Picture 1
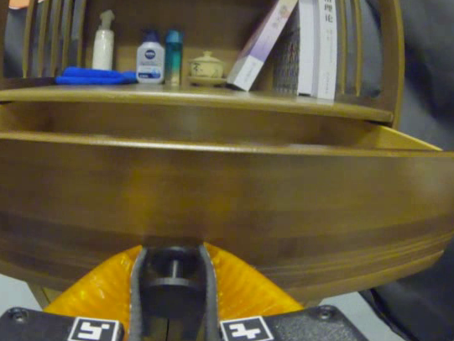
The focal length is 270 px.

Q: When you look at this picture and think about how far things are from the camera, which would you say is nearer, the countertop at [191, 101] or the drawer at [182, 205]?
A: The drawer
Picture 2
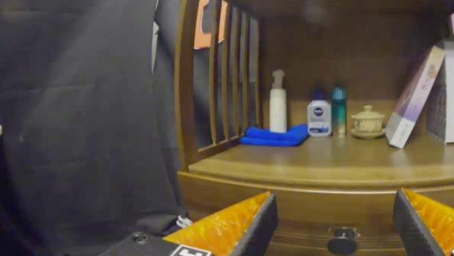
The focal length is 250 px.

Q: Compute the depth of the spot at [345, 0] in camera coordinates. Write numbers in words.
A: Forty-three centimetres
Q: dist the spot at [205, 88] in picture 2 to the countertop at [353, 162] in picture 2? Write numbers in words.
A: Eighty-five centimetres
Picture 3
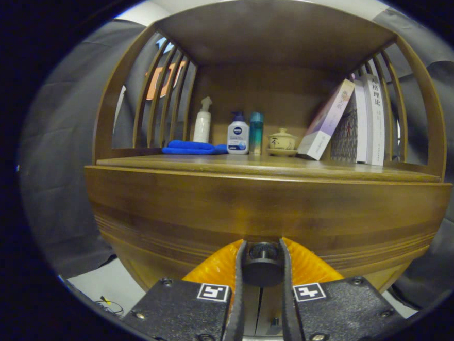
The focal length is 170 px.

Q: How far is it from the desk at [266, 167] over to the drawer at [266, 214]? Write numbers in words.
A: Five centimetres
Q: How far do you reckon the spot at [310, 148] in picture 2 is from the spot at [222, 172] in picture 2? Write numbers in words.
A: Twenty-one centimetres
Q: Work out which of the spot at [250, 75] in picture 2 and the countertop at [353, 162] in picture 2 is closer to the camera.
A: The countertop at [353, 162] in picture 2
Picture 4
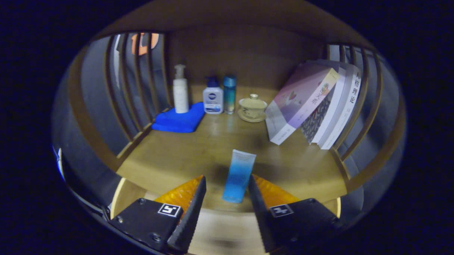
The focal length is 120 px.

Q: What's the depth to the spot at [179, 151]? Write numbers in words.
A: Twenty-four centimetres
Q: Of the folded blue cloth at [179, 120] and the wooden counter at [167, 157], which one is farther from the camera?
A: The folded blue cloth
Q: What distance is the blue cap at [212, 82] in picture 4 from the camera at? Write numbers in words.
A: Thirty-two centimetres
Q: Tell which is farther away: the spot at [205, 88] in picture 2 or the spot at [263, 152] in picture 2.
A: The spot at [205, 88] in picture 2
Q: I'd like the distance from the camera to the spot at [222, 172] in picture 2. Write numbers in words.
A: Forty centimetres
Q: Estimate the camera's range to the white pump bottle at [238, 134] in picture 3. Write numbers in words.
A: Forty-five centimetres
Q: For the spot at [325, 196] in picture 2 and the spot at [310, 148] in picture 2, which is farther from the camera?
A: The spot at [310, 148] in picture 2
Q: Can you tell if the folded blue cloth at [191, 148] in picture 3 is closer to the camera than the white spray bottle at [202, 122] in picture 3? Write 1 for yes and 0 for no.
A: 1
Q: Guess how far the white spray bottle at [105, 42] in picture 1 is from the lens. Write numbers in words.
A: Forty-eight centimetres
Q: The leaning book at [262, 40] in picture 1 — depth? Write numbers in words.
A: Forty-one centimetres
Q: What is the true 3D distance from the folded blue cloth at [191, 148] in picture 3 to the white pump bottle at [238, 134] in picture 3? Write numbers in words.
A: Fourteen centimetres
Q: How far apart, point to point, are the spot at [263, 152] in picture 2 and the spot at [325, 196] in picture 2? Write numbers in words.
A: Twenty-one centimetres
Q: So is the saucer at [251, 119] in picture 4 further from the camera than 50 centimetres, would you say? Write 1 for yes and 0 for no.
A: 0
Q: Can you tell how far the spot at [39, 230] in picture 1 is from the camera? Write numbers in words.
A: Fourteen centimetres
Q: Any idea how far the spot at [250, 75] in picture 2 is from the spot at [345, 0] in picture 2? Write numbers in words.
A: Thirty-four centimetres
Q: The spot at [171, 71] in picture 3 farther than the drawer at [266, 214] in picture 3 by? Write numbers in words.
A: Twenty-three centimetres
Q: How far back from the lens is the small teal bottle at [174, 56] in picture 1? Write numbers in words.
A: Fifty-three centimetres
